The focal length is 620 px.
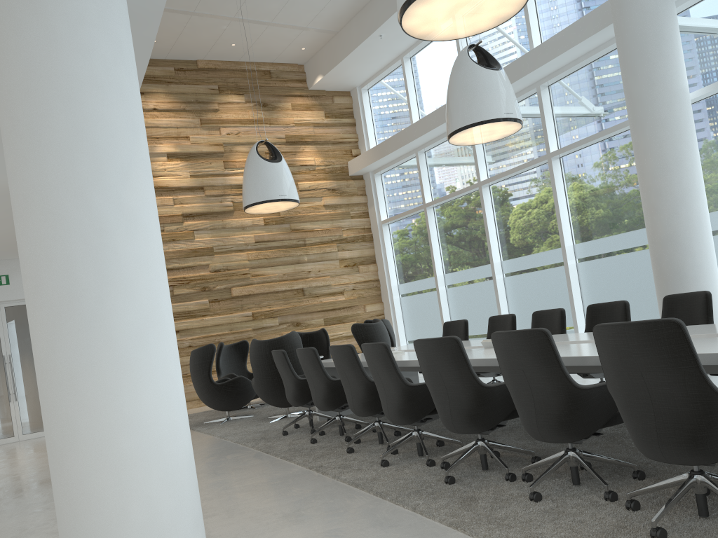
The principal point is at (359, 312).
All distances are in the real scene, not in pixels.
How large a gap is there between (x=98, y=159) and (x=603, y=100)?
7.58m

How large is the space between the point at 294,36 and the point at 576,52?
5709mm

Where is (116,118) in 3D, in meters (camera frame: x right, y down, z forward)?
(-1.14, -0.91, 2.92)

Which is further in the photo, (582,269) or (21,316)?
(21,316)

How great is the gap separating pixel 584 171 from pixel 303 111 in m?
6.43

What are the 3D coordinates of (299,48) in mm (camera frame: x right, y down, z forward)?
(-1180, -5249, 12382)

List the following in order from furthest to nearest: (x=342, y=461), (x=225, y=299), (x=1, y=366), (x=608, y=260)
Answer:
(x=225, y=299)
(x=1, y=366)
(x=608, y=260)
(x=342, y=461)

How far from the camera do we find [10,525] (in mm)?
4776

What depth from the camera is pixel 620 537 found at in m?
2.79

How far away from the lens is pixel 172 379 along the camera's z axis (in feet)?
9.88

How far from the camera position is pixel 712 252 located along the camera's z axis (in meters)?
6.87

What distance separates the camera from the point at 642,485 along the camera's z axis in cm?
345

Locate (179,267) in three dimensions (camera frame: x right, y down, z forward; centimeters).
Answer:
(-340, -85, 1176)

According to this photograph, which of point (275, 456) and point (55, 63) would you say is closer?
point (55, 63)

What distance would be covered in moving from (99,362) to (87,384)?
0.36 feet

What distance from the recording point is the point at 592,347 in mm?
4219

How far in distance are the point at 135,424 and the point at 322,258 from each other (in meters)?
10.3

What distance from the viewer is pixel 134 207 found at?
294cm

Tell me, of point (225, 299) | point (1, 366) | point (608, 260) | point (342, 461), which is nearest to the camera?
point (342, 461)

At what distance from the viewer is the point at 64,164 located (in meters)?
2.78

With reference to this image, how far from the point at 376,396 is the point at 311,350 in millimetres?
1000

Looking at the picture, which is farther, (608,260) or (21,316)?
(21,316)

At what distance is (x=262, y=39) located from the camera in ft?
38.6
